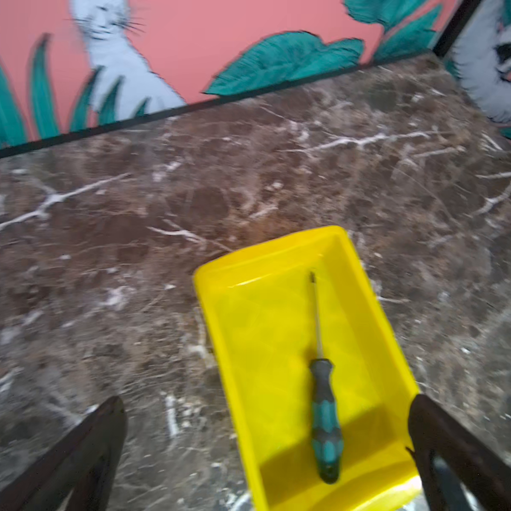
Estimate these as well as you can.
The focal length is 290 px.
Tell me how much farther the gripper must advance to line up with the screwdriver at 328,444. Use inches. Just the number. 4.3
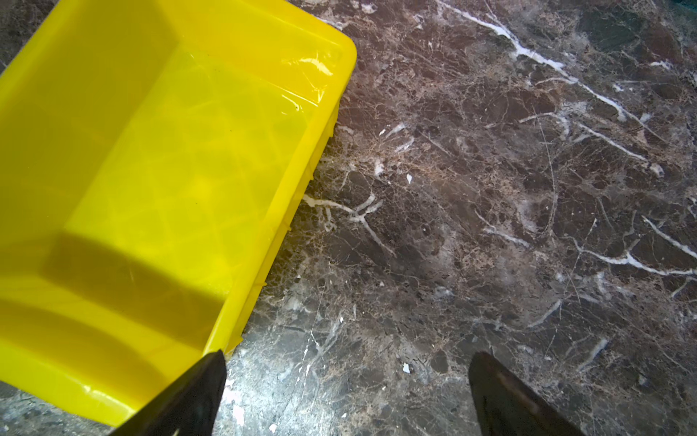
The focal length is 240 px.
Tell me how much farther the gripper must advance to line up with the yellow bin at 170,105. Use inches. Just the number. 6.5
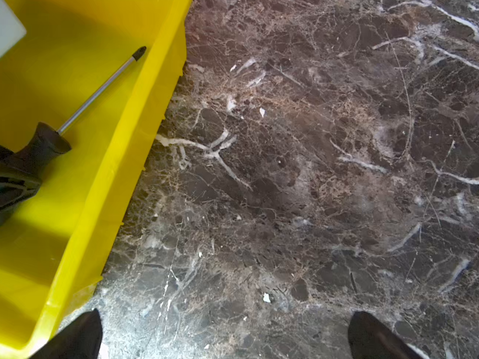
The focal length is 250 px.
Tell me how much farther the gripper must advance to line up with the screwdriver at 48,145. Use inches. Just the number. 4.3
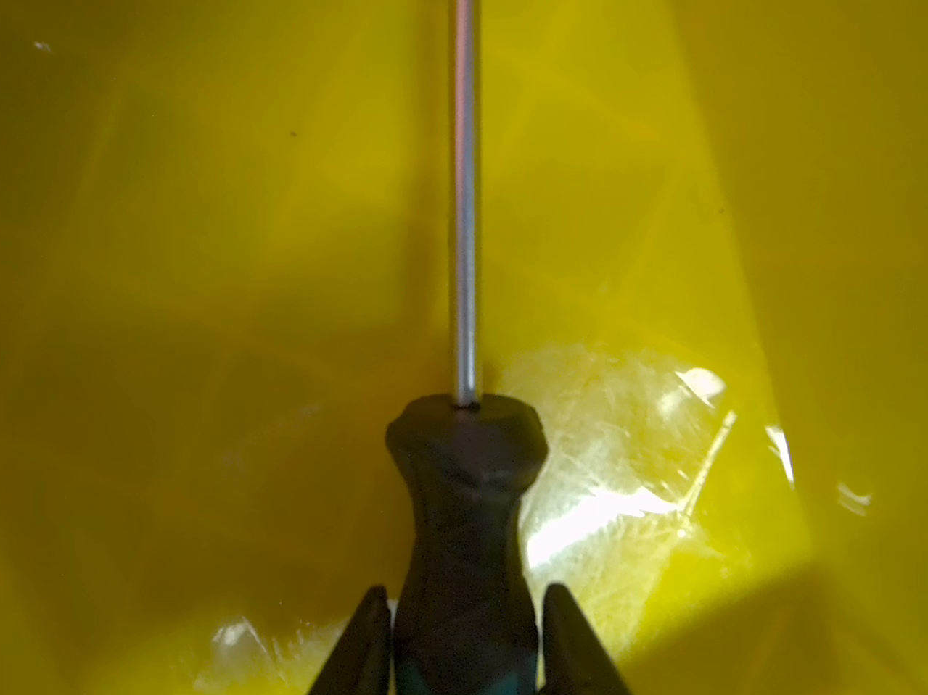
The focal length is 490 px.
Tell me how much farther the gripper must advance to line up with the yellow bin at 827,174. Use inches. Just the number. 0.6
